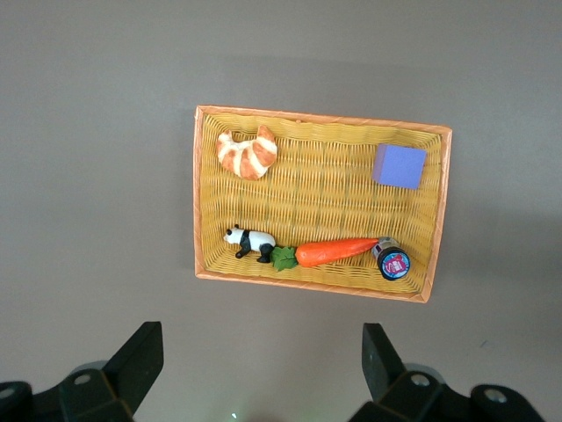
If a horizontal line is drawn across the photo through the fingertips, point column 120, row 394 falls below it.
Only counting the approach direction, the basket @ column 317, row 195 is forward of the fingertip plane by 0.44m.
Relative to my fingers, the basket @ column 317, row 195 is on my right.
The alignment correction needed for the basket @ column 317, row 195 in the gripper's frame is 0.07m right and 0.06m up.
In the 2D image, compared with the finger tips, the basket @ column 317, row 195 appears higher.
